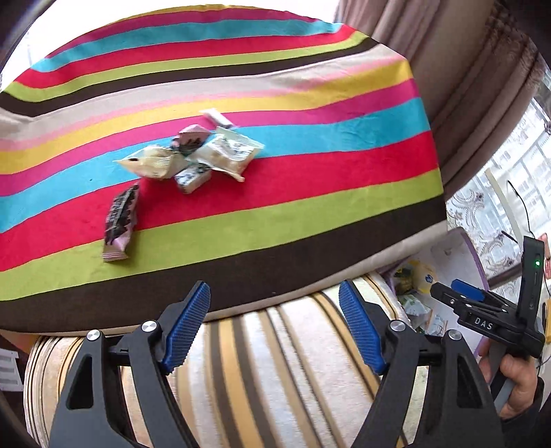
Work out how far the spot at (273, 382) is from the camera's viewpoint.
Its depth is about 4 inches.

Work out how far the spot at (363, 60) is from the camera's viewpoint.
Its depth is about 12 inches.

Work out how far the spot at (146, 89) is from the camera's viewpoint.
Its depth is about 11 inches.

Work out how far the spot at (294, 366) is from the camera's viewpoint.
Its depth is about 5 inches.

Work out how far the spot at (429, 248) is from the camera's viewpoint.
Its depth is about 17 inches.

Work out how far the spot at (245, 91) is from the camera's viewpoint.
Its depth is about 13 inches.

